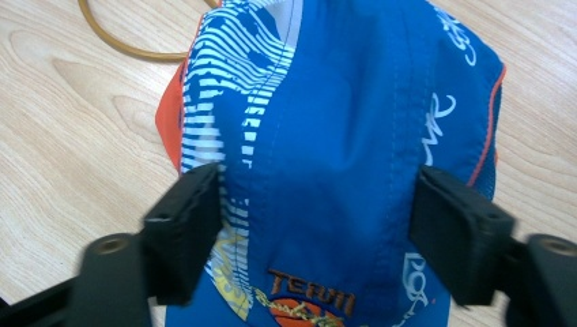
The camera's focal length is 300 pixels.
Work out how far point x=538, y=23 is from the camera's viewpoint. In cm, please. 21.7
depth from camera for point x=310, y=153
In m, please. 0.077
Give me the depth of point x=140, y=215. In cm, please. 18.5
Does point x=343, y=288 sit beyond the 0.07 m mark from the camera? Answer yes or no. yes
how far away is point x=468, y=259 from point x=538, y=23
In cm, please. 24.4
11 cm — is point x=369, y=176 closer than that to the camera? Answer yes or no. yes
